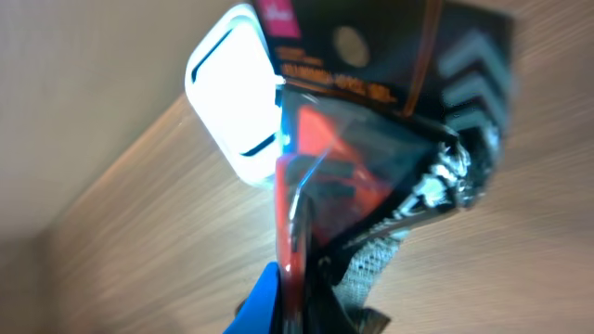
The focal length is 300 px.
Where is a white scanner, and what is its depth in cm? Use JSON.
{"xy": [232, 102], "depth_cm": 22.9}
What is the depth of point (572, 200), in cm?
17.7
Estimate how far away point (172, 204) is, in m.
0.411
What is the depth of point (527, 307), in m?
0.189
